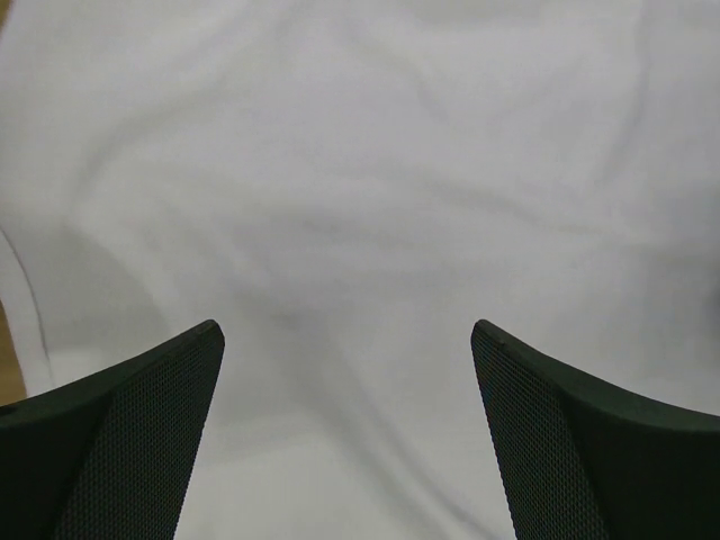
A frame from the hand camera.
Input: Work out how far point column 636, row 243 is from the camera's viewpoint.
Output: 27.4 cm
Input: From where this photo was taken, how far away is point column 232, row 377?
Output: 23.1 cm
Input: Please tell me the depth of point column 637, row 470 as seen from the camera.
Output: 6.0 cm
Input: What's the camera's distance to point column 496, row 318?
Output: 25.9 cm
Input: Next: point column 658, row 47 or point column 101, row 381, which is closer to the camera?
Output: point column 101, row 381
